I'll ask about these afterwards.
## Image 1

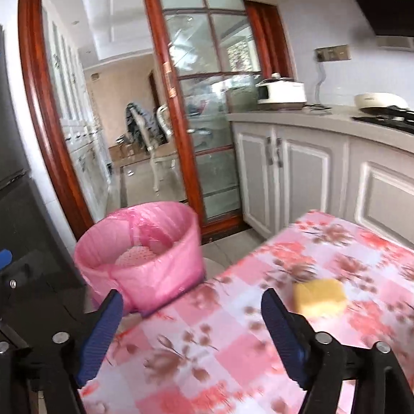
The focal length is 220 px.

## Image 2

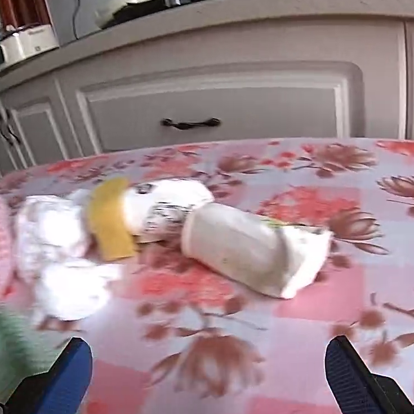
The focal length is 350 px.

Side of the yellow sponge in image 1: right.
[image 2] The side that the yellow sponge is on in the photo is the left.
